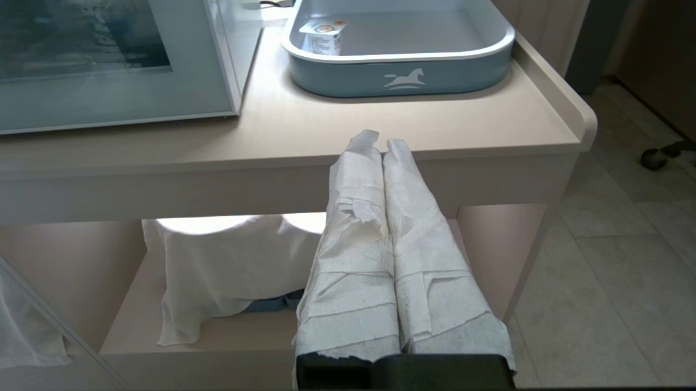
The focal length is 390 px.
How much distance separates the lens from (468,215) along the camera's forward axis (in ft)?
2.999

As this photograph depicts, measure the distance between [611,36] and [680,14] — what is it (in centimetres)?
27.7

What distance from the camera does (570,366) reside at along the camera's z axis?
1157 millimetres

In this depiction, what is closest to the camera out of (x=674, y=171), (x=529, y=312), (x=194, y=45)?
(x=194, y=45)

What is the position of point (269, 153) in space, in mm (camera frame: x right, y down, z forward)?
(-95, -50, 468)

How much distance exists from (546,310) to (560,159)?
97.9 cm

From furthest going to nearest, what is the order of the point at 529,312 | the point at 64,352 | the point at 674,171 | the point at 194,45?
the point at 674,171 → the point at 529,312 → the point at 64,352 → the point at 194,45

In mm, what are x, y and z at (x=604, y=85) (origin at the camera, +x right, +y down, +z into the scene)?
(1414, -608, 2170)

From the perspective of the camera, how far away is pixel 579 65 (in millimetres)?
2118

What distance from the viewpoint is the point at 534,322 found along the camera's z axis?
4.100 feet

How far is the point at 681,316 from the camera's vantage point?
1.270 m

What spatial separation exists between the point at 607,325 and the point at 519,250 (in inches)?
34.31

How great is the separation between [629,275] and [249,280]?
1.305 metres

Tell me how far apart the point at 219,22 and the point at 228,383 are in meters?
0.793

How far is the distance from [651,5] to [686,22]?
0.251 m

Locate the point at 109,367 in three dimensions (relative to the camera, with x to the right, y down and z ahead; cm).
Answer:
(-52.3, 37.5, 85.8)

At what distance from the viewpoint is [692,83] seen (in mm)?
1813

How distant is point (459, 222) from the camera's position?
1.007 metres

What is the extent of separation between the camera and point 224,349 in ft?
2.683

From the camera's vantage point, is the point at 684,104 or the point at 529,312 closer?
the point at 529,312

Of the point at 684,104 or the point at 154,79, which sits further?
the point at 684,104

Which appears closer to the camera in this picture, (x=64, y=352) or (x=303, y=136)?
(x=303, y=136)

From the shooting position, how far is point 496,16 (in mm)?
628
